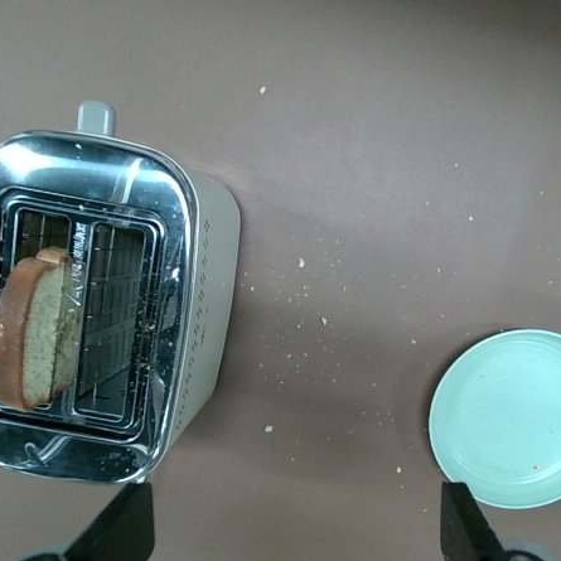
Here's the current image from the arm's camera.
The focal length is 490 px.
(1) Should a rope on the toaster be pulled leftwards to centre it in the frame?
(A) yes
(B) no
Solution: (B)
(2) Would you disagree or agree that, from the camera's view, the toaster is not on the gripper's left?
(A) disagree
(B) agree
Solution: (A)
